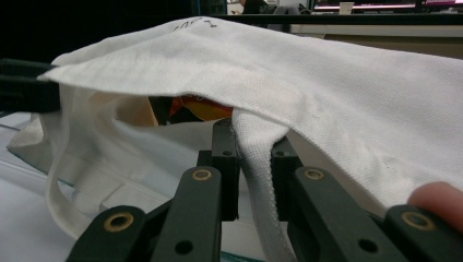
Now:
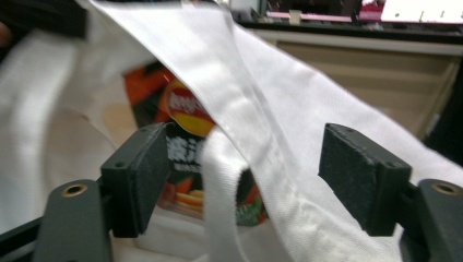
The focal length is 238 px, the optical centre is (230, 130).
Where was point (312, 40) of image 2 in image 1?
[366, 33]
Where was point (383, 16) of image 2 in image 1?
[458, 0]
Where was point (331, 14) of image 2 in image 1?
[390, 3]
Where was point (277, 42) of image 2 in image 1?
[325, 35]
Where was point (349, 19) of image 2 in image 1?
[413, 5]
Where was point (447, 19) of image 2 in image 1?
out of view
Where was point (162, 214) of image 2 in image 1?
hidden
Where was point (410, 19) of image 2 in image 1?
out of view
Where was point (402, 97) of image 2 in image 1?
out of view
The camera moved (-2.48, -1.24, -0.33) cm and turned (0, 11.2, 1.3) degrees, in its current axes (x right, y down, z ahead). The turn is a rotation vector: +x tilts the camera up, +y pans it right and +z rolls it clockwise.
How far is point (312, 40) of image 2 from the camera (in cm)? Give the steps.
Match in image 1: (366, 33)
Lens distortion: small
With the camera's turn undone = (366, 33) rotated by (0, -11.2, -1.3) degrees = (308, 39)
Shift in x = 308 - 312 = -4 px, too small to triangulate
Depth by eye ≈ 140.9 cm
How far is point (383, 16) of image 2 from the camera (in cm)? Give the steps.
Match in image 1: (458, 0)
Lens distortion: small
With the camera's turn undone = (458, 0) rotated by (0, -11.2, -1.3) degrees = (380, 15)
Shift in x = 380 - 383 = -3 px, too small to triangulate
Depth by eye ≈ 161.3 cm
